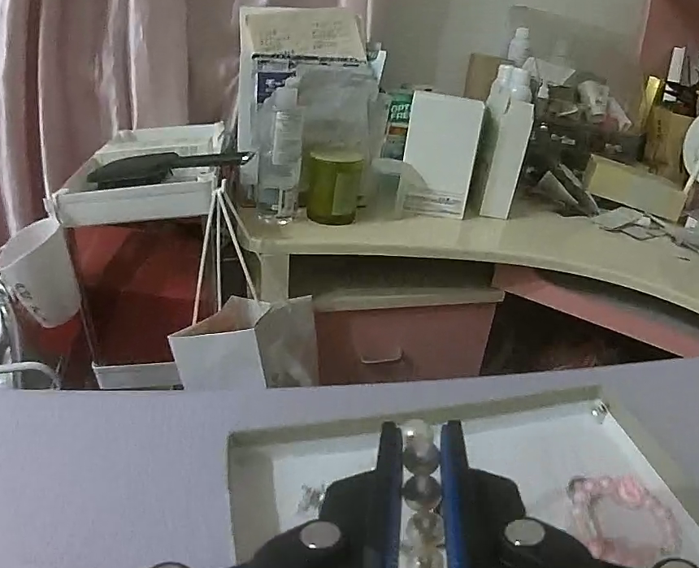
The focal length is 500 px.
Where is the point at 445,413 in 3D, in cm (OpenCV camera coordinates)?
(6.7, 9.1, 33.9)

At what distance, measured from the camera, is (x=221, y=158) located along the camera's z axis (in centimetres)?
60.5

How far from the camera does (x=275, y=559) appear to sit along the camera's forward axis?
65mm

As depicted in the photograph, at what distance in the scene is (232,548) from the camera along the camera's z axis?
23.3 cm

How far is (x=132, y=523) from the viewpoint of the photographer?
266 millimetres

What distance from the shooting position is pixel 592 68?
0.98 m

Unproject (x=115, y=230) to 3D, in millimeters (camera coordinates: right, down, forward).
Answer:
(-366, -87, 718)

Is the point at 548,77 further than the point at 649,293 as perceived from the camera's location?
Yes

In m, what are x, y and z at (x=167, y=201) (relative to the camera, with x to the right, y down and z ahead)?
(-0.216, -0.098, 0.557)

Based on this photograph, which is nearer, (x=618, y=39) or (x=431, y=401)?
(x=431, y=401)

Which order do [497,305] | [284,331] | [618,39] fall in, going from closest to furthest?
[284,331] < [497,305] < [618,39]

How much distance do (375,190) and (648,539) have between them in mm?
589

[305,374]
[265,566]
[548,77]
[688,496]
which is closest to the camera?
[265,566]

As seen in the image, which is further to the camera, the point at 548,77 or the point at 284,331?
the point at 548,77

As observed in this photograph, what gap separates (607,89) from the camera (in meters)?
0.97

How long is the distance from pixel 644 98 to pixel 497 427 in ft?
3.47

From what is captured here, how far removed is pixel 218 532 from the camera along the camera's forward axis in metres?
0.27

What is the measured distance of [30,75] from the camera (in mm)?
721

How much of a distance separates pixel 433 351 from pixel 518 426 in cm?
45.3

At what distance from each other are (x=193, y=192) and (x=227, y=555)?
417 millimetres

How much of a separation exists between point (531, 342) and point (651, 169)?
506 millimetres

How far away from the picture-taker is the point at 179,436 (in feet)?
1.10

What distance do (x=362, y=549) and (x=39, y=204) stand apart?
3.376 feet
